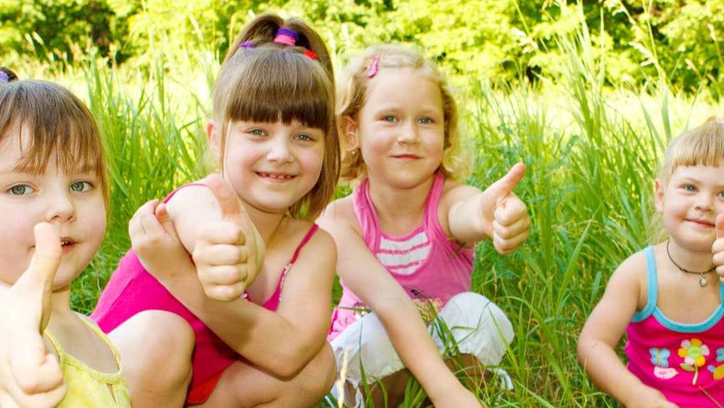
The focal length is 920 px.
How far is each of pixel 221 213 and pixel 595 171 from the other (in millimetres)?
1619

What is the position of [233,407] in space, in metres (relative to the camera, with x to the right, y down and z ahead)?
(-0.29, 0.46, 2.07)

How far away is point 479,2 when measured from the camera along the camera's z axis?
39.0 ft

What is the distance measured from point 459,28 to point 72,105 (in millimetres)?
10847

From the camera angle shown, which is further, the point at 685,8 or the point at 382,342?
the point at 685,8

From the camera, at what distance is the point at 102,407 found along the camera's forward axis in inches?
58.5

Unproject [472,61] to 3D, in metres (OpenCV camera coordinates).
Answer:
(1.29, -1.64, 10.78)

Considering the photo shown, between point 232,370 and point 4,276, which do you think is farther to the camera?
point 232,370

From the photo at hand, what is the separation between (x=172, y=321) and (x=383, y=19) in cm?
1124

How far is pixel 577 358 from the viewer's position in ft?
8.35

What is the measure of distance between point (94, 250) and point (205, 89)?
110 inches

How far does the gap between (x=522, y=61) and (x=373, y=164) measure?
4.72 feet

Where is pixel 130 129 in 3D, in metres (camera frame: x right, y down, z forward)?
(-0.83, -0.26, 3.39)

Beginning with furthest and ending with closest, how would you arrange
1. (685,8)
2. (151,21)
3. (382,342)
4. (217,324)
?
(685,8) → (151,21) → (382,342) → (217,324)

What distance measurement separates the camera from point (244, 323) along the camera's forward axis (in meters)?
1.95

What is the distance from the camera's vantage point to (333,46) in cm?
505

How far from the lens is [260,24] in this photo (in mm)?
2372

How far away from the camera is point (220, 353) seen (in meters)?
2.12

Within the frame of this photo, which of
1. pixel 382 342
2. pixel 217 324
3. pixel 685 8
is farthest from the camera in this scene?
pixel 685 8

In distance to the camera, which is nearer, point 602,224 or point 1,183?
point 1,183

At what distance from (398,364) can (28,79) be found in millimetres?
1159

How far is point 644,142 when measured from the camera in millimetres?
3312

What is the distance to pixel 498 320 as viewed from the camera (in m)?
2.44
